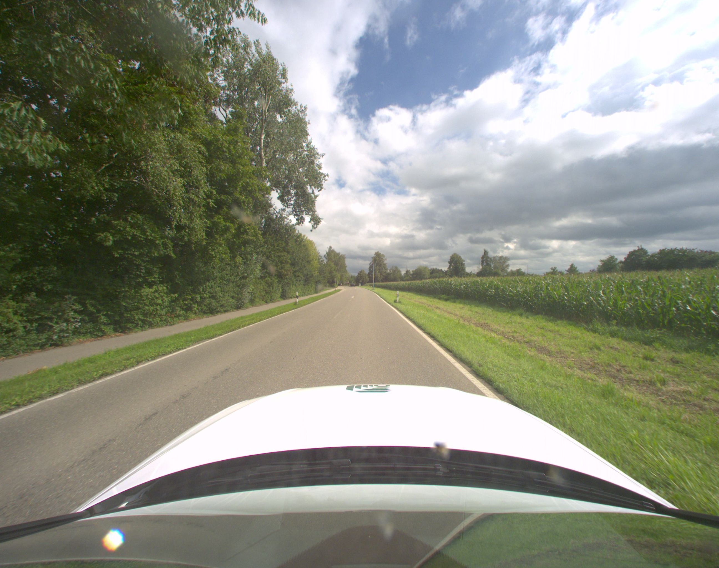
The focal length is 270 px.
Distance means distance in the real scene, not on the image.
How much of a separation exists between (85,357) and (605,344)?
13.5 metres

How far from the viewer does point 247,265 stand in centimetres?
2087

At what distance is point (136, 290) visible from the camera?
38.0 feet

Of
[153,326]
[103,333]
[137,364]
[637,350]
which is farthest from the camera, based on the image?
[153,326]

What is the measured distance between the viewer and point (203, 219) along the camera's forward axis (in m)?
10.7

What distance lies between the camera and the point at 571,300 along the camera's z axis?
446 inches

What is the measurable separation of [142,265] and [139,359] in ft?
26.2

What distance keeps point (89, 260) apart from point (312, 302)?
14.4m

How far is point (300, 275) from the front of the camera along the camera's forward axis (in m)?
38.4

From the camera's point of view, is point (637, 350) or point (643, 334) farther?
point (643, 334)

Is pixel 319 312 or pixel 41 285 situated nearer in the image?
pixel 41 285

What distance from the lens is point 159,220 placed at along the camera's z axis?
12703 mm

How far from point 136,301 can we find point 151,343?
13.3 ft

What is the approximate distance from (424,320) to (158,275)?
12021mm

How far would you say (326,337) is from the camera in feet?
25.1

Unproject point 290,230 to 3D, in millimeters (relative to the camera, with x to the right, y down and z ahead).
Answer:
(-7334, -5042, 26596)

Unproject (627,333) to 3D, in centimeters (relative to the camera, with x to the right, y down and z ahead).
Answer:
(770, 148, 787)

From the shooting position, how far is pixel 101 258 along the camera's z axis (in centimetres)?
1042

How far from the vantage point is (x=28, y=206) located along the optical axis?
22.6ft

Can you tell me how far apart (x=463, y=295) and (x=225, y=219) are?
64.8ft

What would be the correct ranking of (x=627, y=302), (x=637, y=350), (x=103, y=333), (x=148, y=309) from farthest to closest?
(x=148, y=309), (x=103, y=333), (x=627, y=302), (x=637, y=350)

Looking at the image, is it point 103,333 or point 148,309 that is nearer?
point 103,333

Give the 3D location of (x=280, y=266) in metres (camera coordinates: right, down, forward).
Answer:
(-9.18, -1.65, 29.28)
